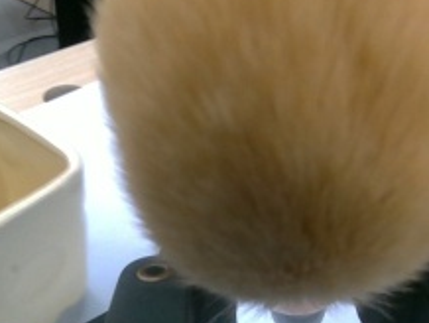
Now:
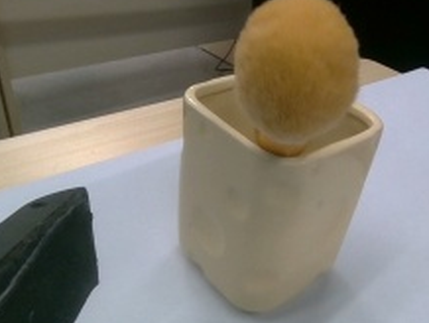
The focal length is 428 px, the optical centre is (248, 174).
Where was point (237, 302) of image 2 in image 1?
out of view
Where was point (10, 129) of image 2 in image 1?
out of view
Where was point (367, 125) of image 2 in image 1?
[66, 164]
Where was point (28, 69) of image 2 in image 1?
out of view
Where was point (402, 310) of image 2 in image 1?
hidden
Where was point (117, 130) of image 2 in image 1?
out of view
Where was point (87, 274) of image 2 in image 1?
on the gripper
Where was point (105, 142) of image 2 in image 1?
out of view
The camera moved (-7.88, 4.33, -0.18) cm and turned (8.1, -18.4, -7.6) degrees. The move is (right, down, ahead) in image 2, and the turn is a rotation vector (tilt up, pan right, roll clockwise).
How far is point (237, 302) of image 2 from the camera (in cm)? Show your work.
Match in image 1: out of view, so can't triangulate
Estimated depth ≈ 23.2 cm
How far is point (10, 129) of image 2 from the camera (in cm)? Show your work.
Match in image 1: out of view, so can't triangulate
Estimated depth ≈ 137.4 cm
